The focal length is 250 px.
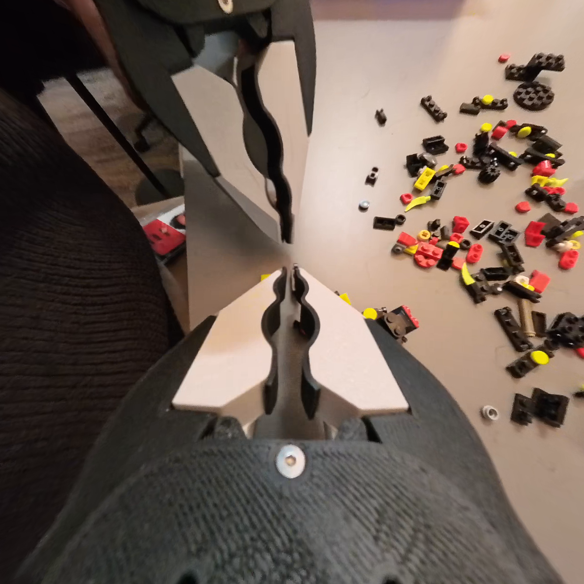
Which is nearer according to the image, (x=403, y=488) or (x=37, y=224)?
(x=403, y=488)

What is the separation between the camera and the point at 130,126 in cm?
120.5

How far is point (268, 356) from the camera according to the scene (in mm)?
78

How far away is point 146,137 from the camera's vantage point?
3.863 ft

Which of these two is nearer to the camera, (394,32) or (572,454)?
(572,454)

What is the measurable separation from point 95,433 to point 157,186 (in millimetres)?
1078

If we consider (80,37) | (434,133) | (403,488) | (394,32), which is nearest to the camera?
(403,488)

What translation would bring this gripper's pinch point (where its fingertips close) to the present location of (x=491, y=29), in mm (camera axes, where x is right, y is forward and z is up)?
(211, 106, 262)

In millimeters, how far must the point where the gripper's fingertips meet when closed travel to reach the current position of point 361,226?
77

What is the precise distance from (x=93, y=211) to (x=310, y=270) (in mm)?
161

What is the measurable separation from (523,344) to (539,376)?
0.81 inches

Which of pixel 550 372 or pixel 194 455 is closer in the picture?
pixel 194 455

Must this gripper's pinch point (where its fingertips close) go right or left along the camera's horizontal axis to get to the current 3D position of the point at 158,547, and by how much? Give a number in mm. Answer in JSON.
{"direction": "left", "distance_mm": 21}

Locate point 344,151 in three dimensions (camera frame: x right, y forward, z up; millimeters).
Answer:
(46, 216, 124)

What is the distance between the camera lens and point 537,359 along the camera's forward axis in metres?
0.151

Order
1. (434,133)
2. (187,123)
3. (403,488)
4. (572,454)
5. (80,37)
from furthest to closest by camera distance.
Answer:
1. (434,133)
2. (80,37)
3. (572,454)
4. (187,123)
5. (403,488)

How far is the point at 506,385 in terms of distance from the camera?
0.500 feet

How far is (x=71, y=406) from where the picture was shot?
12.6 cm

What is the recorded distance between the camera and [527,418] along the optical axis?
0.459 feet

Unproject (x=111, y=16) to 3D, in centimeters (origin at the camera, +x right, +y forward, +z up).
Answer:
(-6.2, 8.4, 9.5)

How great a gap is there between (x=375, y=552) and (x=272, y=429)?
0.122m

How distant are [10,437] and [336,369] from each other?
0.149 m

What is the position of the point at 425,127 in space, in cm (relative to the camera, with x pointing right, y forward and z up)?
(12.0, 22.1, 14.8)

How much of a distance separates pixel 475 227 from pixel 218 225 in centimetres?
19.8

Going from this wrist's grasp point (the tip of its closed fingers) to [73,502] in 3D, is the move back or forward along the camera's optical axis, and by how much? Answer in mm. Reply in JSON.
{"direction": "back", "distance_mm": 105}

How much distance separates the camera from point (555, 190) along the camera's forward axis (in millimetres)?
191

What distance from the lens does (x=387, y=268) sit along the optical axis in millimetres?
180
